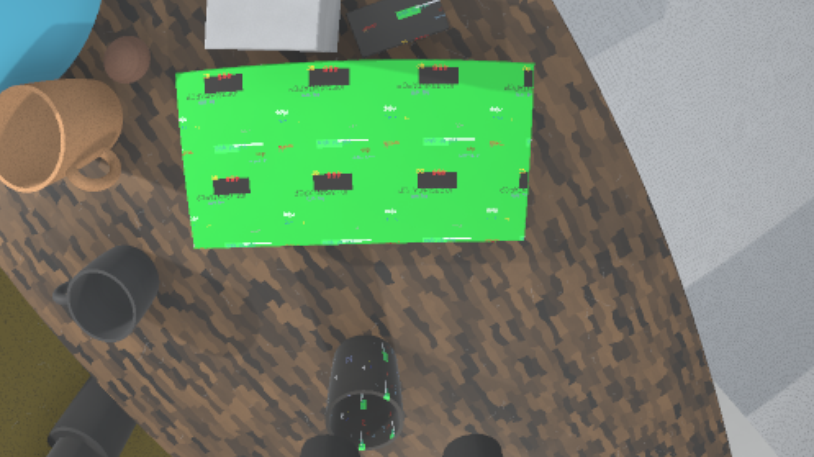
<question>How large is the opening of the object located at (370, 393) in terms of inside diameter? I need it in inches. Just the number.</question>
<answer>2</answer>
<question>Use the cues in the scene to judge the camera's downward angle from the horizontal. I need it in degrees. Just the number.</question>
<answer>71</answer>
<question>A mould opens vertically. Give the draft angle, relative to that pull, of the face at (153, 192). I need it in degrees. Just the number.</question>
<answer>90</answer>
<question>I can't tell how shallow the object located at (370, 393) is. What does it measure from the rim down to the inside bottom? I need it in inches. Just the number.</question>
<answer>3</answer>
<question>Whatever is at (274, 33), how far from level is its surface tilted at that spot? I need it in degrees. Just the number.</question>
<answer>0</answer>
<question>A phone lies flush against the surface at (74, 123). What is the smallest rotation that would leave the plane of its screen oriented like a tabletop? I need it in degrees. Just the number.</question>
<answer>90</answer>
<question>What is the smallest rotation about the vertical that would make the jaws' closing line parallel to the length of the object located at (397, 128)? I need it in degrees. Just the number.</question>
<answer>0</answer>
